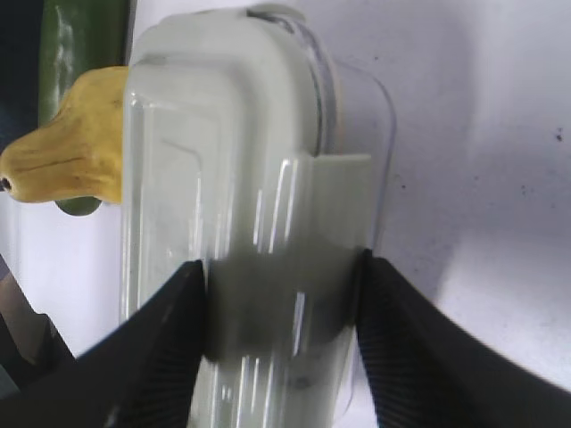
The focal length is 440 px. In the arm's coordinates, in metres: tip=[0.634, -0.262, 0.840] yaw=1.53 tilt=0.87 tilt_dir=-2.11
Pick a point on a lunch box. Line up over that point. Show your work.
Lunch box: at (242, 160)
Where the gripper would land: (283, 289)
Offset right in the image ≈ 0.007 m (as if seen from straight overhead; perspective puts the point's pixel left of the landing spot)
Offset up in the image ≈ 0.035 m
Image right, in the arm's axes = (cos(yaw), sin(yaw)) = (cos(1.53), sin(1.53)) = (0.041, 0.999)
Image up, in the arm's axes = (-sin(yaw), cos(yaw)) = (-0.999, 0.041)
Move = offset right × image right + offset up × image up = 0.007 × (0.041, 0.999) + 0.035 × (-0.999, 0.041) = (-0.035, 0.008) m
New position = tip + move = (0.634, -0.262) + (-0.035, 0.008) = (0.599, -0.254) m
Distance to move = √((-0.035)² + 0.008²) = 0.036 m
Lined up before moving (within 0.02 m)? 0.036 ≥ 0.02, so no
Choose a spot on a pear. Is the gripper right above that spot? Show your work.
Pear: at (67, 152)
Where the gripper would land: (283, 289)
Offset right in the image ≈ -0.116 m
Offset up in the image ≈ 0.041 m
Image right, in the arm's axes = (cos(yaw), sin(yaw)) = (cos(1.53), sin(1.53)) = (0.041, 0.999)
Image up, in the arm's axes = (-sin(yaw), cos(yaw)) = (-0.999, 0.041)
Move = offset right × image right + offset up × image up = -0.116 × (0.041, 0.999) + 0.041 × (-0.999, 0.041) = (-0.046, -0.114) m
New position = tip + move = (0.634, -0.262) + (-0.046, -0.114) = (0.588, -0.376) m
Distance to move = √((-0.046)² + (-0.114)²) = 0.123 m
Lined up (within 0.02 m)? 0.123 ≥ 0.02, so no
